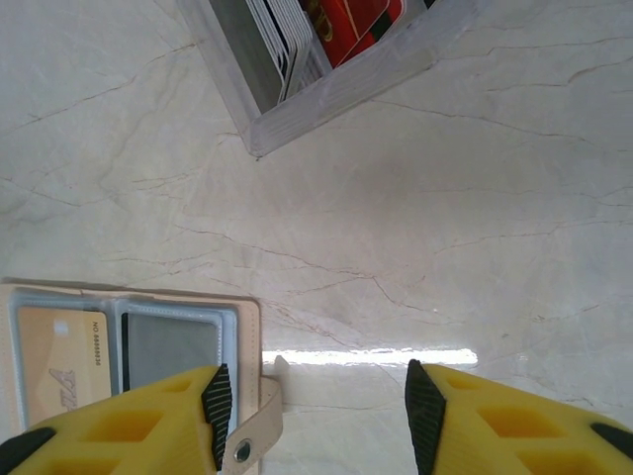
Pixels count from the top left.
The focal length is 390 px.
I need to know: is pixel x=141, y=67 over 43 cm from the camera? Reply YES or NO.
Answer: NO
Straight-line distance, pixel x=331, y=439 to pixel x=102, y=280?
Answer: 15.3 cm
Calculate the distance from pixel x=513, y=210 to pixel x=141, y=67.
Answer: roughly 19.2 cm
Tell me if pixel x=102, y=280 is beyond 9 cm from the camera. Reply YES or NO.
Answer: YES
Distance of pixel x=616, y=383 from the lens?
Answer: Looks like 17.6 cm.
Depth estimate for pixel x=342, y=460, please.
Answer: Roughly 20.5 cm from the viewpoint.
